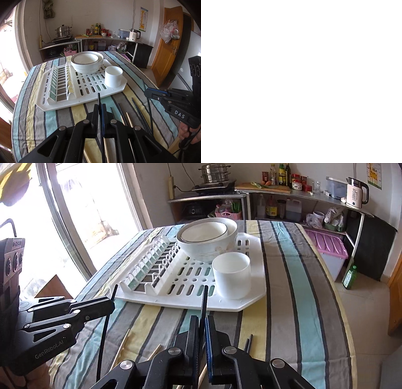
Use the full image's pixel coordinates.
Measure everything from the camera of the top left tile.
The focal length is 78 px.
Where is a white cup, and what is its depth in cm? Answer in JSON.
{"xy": [113, 76], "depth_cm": 26.5}
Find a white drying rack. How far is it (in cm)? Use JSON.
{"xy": [87, 98], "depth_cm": 25.9}
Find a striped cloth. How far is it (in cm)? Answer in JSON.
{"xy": [62, 118], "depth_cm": 21.0}
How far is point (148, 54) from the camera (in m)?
1.591
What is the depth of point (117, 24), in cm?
120.3
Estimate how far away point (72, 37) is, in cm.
116.8
